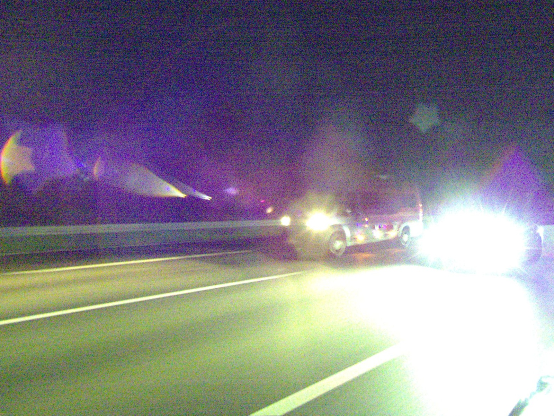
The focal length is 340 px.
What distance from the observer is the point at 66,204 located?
14.7 m

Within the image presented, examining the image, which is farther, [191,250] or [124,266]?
[191,250]

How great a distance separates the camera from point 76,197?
630 inches

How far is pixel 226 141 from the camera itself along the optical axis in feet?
73.0

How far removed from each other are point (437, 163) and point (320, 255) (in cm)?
4608

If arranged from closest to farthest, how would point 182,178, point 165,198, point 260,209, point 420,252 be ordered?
point 420,252 → point 165,198 → point 260,209 → point 182,178

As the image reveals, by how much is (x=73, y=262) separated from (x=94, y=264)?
0.57 meters

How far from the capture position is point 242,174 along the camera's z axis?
22.7m

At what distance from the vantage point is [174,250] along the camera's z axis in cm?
1164

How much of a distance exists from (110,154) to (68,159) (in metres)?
1.86

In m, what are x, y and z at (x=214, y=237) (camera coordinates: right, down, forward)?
(-2.97, 1.36, 16.32)

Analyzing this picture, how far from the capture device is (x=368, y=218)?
1154 cm

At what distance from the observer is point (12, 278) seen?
7.13 metres

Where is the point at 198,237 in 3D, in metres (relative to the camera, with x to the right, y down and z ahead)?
(-3.62, 1.32, 15.85)

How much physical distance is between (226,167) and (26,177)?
455 inches

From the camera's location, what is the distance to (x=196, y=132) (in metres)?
24.7

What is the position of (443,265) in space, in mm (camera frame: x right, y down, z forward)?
(4230, 1402, 8796)

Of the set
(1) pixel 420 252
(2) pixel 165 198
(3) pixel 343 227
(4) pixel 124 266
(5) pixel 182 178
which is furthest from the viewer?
(5) pixel 182 178

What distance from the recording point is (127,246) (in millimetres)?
12674

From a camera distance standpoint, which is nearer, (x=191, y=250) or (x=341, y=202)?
(x=341, y=202)

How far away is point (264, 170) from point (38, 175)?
13.9 meters

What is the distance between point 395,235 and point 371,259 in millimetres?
3319

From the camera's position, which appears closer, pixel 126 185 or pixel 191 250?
pixel 191 250
